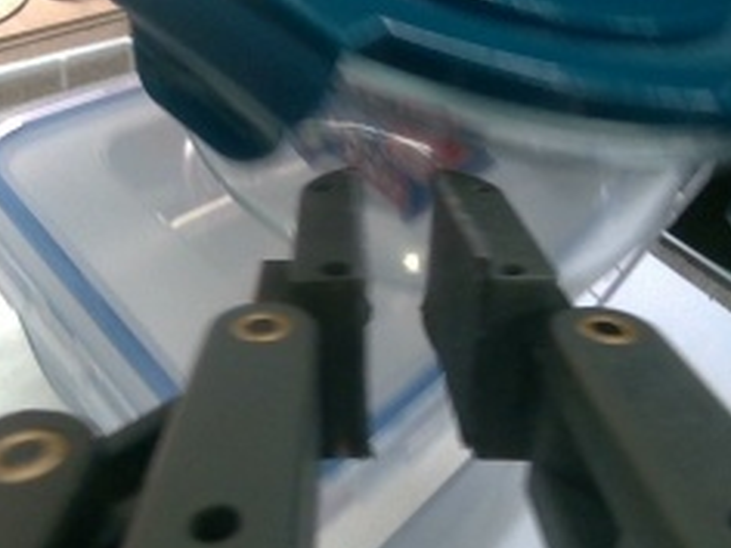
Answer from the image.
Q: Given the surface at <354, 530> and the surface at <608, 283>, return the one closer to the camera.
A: The surface at <354, 530>.
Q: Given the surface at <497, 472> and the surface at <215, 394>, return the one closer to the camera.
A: The surface at <215, 394>.
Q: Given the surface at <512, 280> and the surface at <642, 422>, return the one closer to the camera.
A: The surface at <642, 422>.
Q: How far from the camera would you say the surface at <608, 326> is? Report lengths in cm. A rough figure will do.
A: Around 8 centimetres.
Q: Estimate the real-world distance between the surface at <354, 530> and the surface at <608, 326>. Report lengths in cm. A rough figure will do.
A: Around 33 centimetres.
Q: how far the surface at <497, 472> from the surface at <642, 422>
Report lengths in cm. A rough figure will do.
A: Around 40 centimetres.
